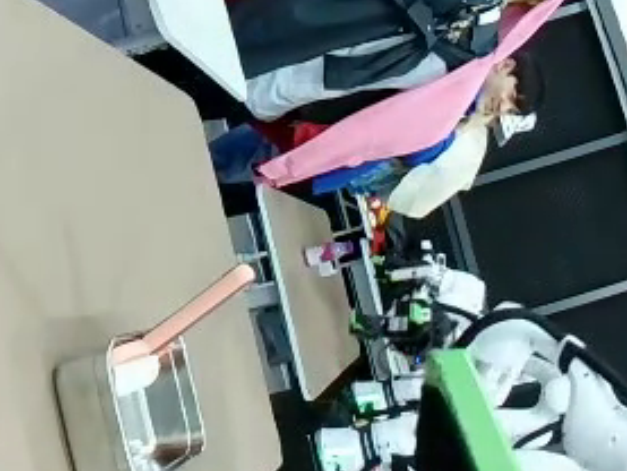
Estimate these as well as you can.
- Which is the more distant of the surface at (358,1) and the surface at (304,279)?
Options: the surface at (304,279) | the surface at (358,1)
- the surface at (304,279)
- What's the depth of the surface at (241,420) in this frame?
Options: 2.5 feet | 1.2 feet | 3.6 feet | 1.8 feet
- 3.6 feet
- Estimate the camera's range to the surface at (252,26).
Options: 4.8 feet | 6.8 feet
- 6.8 feet
